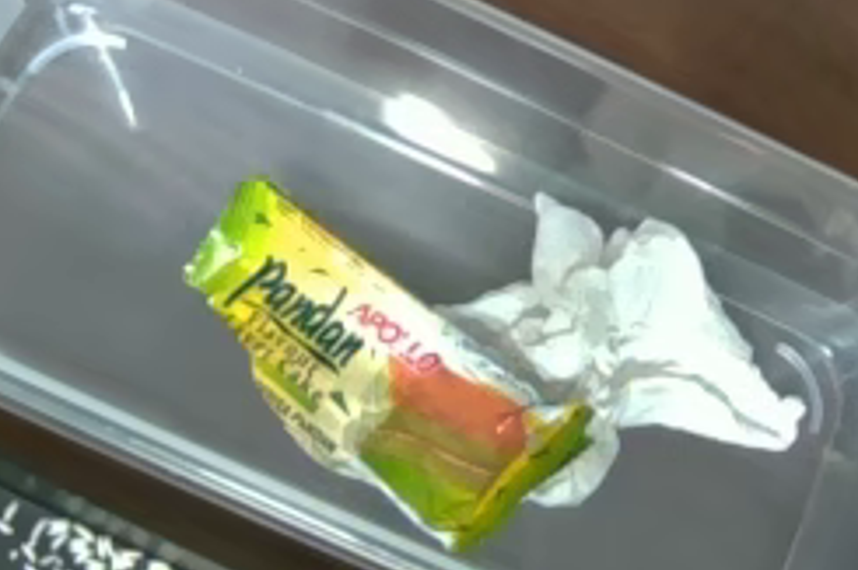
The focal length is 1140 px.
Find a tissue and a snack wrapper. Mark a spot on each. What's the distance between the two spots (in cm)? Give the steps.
Tissue: pixel (628, 344), depth ≈ 34.0 cm
Snack wrapper: pixel (400, 407), depth ≈ 33.5 cm
Offset in the image plane ≈ 7.0 cm
Depth offset = 34.0 - 33.5 = 0.5 cm
Distance = √(offset in the image plane² + depth offset²) = √(7.0² + 0.5²) = 7.0 cm
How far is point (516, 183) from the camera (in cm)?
37.5
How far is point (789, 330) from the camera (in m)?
0.380
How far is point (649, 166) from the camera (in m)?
0.325
